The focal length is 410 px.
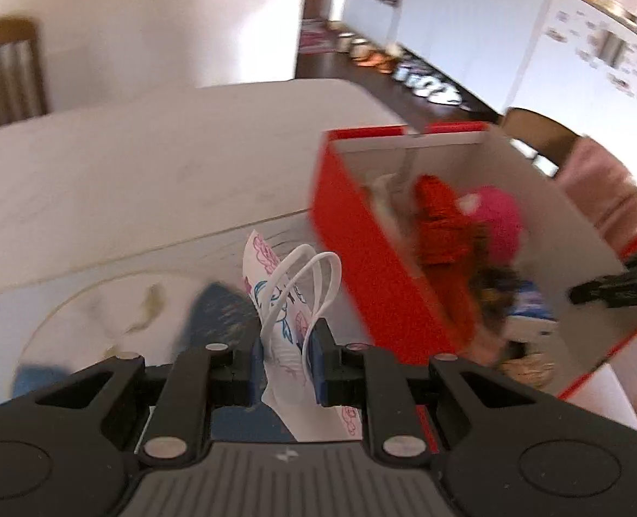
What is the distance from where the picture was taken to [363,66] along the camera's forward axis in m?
2.56

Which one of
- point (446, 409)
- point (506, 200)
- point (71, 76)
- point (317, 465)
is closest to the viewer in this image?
point (317, 465)

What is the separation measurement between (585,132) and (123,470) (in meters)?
2.12

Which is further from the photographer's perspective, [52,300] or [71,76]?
[71,76]

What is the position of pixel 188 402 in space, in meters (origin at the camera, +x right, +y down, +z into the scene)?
(-0.025, 0.029, 0.074)

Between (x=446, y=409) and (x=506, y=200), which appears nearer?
(x=446, y=409)

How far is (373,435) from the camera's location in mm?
66

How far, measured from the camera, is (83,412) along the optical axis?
64 mm

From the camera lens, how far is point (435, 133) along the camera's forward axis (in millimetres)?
398

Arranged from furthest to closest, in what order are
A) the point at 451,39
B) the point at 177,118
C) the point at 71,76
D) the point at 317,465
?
the point at 451,39
the point at 71,76
the point at 177,118
the point at 317,465

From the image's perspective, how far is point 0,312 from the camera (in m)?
0.29

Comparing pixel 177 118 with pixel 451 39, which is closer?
pixel 177 118

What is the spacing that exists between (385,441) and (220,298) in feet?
1.00

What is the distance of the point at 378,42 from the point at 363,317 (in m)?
2.84

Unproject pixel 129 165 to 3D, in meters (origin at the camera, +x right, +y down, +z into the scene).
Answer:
(-0.225, -0.110, 0.440)

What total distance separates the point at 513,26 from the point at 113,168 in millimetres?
2095

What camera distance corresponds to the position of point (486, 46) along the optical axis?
6.261 feet

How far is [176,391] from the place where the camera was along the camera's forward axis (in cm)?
7.8

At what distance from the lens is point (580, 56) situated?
1.44m

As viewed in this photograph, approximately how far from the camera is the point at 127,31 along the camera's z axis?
0.99 m

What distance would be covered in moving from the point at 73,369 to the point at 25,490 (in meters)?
0.29

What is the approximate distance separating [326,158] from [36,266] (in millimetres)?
302

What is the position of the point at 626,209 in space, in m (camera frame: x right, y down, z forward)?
(0.536, -0.072, 0.549)
